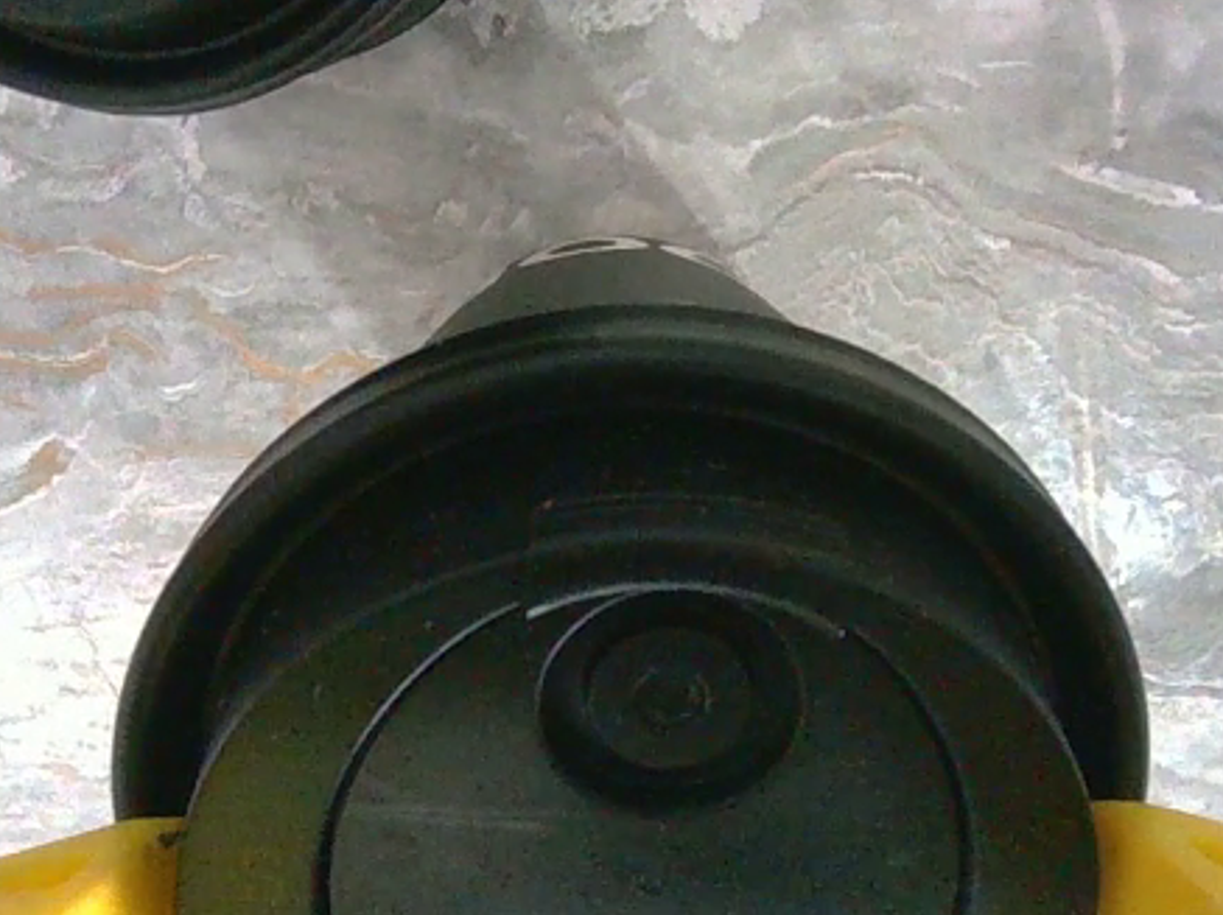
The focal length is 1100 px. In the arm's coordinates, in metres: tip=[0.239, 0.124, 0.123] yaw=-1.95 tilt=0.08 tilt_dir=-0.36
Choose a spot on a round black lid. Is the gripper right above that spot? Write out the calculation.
Round black lid: at (642, 731)
Where the gripper would land: (640, 865)
Error right in the picture ≈ 0.001 m
Error up in the picture ≈ 0.019 m
Picture right, in the arm's axes = (cos(yaw), sin(yaw)) = (cos(-1.95), sin(-1.95)) = (-0.370, -0.929)
Picture up, in the arm's axes = (-sin(yaw), cos(yaw)) = (0.929, -0.370)
Move = error right * picture right + error up * picture up = 0.001 * (-0.370, -0.929) + 0.019 * (0.929, -0.370) = (0.017, -0.008) m
Target = tip + move = (0.239, 0.124) + (0.017, -0.008) = (0.256, 0.116) m
Length of the move = sqrt(0.017^2 + (-0.008)^2) = 0.019 m
Lined up (within 0.02 m)? 0.019 < 0.02, so yes
